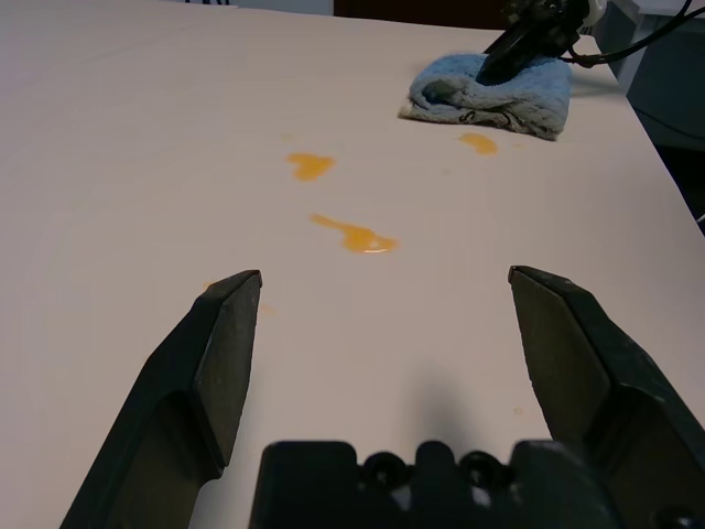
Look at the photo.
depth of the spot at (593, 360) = 3.4 inches
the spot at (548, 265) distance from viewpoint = 9.3 inches
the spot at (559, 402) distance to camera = 3.8 inches
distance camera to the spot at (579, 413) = 3.5 inches
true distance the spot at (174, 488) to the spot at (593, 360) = 3.2 inches
